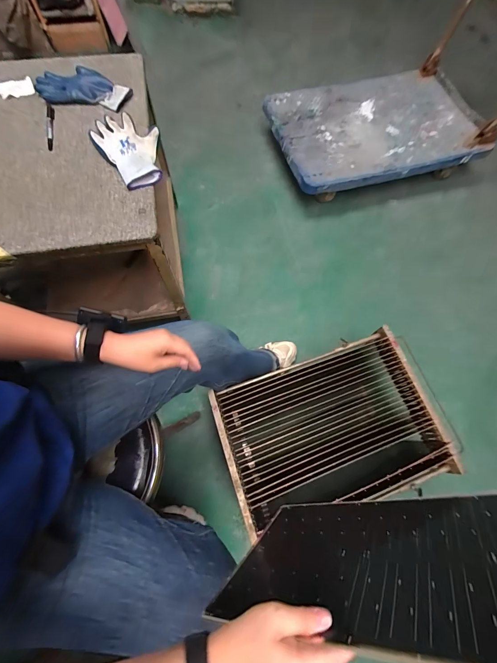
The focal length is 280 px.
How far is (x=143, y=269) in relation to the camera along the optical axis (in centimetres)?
95.6

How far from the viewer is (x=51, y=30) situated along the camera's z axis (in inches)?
55.78

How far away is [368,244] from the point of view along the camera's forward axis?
3.986ft

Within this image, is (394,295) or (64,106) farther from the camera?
(394,295)

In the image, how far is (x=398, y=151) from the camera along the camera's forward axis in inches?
46.96

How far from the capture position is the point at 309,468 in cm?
67.1

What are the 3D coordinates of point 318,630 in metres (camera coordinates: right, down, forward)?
(0.071, 0.302, 0.284)

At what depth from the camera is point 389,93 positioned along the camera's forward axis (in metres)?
1.36

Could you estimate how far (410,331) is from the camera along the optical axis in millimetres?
1059

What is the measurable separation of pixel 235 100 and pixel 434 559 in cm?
193.4

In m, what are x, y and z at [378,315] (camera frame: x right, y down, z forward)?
(0.491, -0.063, 1.071)

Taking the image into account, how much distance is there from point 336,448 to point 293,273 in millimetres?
690

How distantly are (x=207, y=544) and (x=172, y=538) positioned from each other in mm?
77

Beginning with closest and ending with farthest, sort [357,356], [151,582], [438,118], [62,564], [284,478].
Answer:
[62,564]
[151,582]
[284,478]
[357,356]
[438,118]

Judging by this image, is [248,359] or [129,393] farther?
[248,359]

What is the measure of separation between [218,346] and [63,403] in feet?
0.90

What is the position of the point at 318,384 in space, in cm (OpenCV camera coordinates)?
(18.3, 13.9, 74.3)

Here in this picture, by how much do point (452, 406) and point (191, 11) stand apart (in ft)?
8.59

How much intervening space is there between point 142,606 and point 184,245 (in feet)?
3.52

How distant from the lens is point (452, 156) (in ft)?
3.98

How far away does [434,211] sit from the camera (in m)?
1.27

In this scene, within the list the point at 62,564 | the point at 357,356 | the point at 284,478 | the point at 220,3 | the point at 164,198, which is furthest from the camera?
the point at 220,3

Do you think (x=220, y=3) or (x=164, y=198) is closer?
(x=164, y=198)
